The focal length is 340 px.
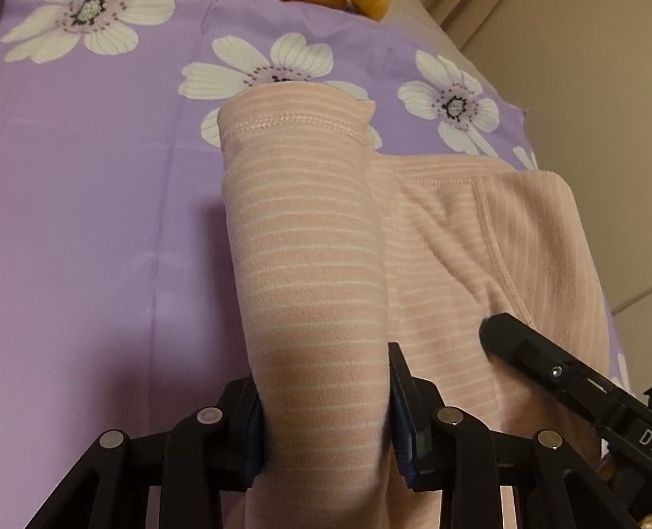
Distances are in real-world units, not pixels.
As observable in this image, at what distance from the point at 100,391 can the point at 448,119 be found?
1.854 ft

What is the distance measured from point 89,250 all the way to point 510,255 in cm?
22.4

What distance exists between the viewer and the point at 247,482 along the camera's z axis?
0.216 ft

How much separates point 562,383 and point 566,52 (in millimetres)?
1193

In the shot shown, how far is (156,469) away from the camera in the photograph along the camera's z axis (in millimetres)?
63

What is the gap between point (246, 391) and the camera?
0.288 feet

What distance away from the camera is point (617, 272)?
25.39 inches

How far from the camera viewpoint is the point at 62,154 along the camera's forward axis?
0.170 m

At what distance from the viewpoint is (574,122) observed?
2.480ft

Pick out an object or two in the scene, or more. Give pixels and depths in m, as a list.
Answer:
- pink striped garment [474, 246]: 0.154 m
- purple flowered bedsheet [59, 191]: 0.160 m

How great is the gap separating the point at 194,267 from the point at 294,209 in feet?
0.368

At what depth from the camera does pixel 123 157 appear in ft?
0.639

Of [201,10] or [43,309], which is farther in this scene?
[201,10]

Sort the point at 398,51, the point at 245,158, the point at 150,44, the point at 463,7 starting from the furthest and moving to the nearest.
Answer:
1. the point at 463,7
2. the point at 398,51
3. the point at 150,44
4. the point at 245,158

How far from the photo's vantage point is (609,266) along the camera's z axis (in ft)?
2.185

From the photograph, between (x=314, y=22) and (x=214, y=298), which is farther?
(x=314, y=22)

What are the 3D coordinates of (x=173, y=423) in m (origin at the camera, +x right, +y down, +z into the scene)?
(-0.075, 0.077, 0.141)

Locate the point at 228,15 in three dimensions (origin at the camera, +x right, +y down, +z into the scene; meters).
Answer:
(-0.118, -0.299, 0.315)
